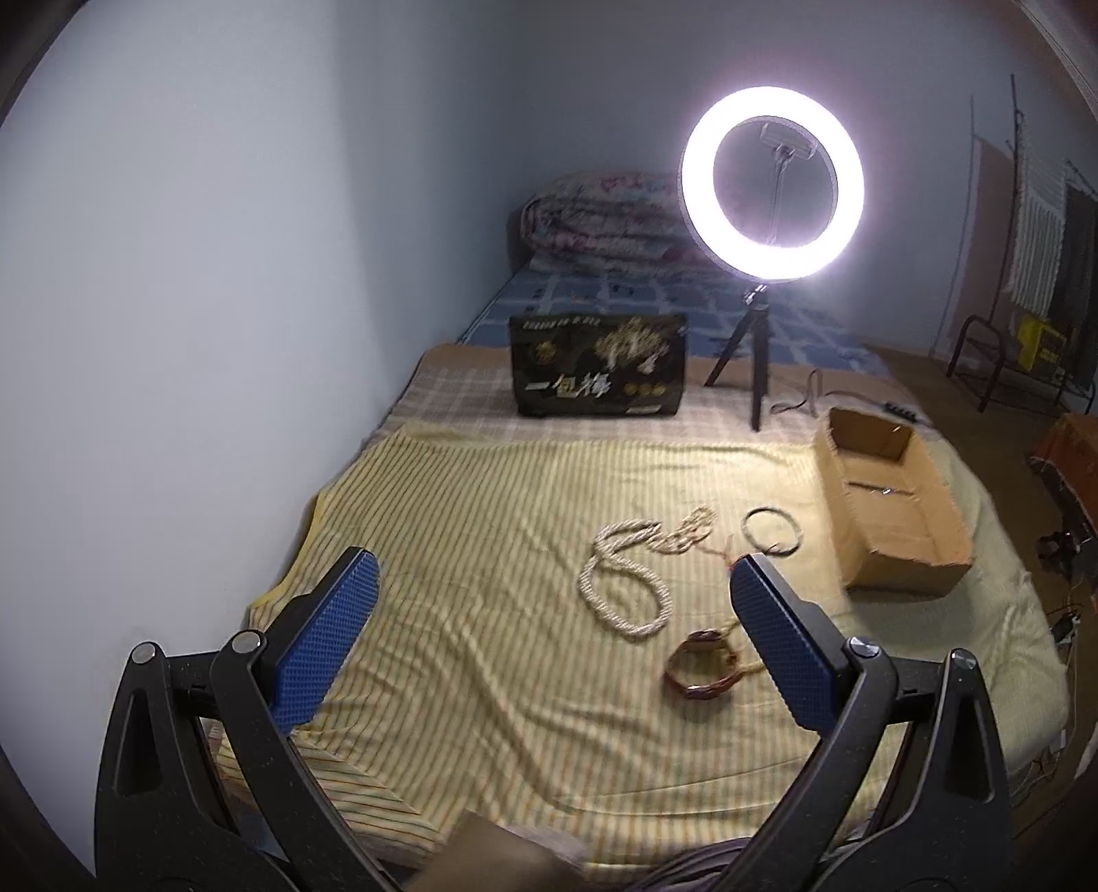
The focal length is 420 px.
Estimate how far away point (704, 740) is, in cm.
24.7
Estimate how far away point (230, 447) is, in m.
0.315
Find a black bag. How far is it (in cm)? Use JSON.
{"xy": [574, 364], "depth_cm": 56.4}
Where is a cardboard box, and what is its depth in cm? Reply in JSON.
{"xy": [897, 527], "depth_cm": 38.2}
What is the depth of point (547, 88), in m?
1.208
